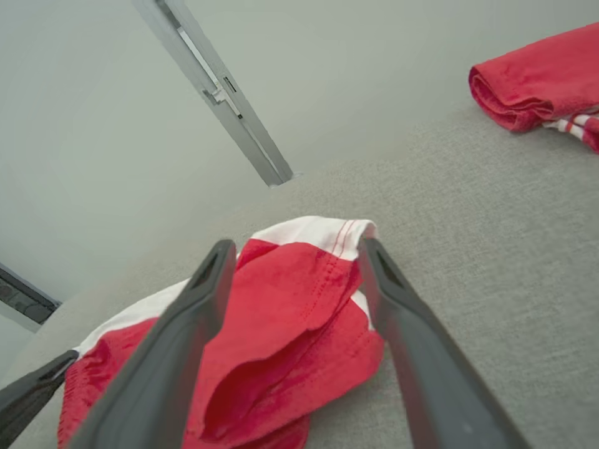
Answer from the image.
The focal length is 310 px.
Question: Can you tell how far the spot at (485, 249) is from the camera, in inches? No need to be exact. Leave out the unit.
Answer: 8

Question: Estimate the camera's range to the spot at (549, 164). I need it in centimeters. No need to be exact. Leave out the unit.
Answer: 22

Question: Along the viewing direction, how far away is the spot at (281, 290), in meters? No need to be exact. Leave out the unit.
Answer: 0.19

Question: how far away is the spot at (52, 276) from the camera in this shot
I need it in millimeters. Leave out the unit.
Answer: 1028

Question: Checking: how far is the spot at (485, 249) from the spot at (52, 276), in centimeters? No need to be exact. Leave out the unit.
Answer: 130

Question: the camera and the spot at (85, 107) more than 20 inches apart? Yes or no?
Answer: yes

